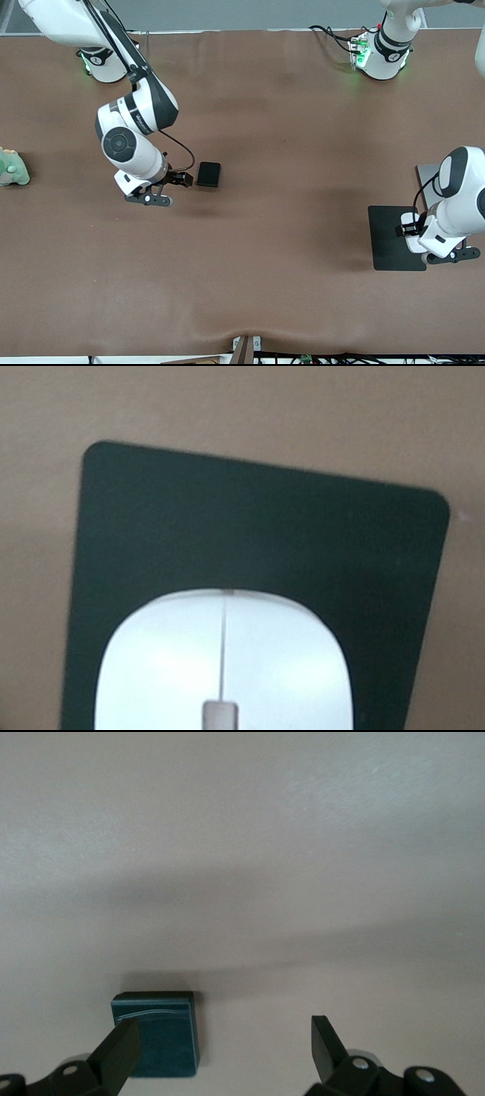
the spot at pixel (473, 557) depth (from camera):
254 mm.
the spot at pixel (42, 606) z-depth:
275 mm.
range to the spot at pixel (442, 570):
255 mm.
